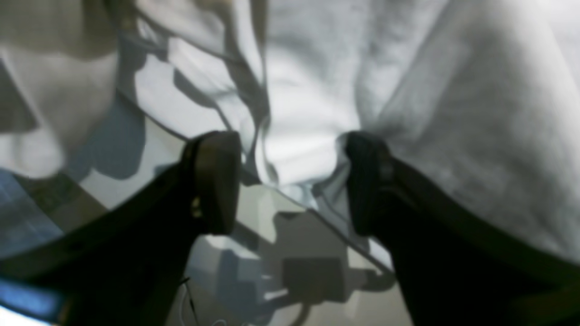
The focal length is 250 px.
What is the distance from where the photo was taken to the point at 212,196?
0.08m

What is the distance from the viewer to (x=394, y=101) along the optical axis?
10.5 centimetres

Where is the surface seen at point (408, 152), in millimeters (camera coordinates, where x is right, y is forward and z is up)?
(53, 111, 5)

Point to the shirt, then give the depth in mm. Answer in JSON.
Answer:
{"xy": [407, 91], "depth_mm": 103}

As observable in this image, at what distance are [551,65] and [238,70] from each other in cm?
12.4

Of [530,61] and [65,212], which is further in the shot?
[65,212]

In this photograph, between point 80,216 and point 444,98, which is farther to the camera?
point 80,216

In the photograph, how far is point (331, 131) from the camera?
110mm

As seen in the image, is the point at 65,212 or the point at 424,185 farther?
the point at 65,212

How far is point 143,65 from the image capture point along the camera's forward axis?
128 mm

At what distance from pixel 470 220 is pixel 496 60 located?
7.0cm

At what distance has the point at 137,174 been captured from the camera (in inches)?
5.79

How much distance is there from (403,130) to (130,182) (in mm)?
153

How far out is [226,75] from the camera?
0.378 feet

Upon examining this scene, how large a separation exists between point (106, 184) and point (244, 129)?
0.10m

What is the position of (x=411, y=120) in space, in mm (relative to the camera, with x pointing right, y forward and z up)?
(51, 105, 18)

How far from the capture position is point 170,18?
0.371 ft

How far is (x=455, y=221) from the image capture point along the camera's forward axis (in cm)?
6.2
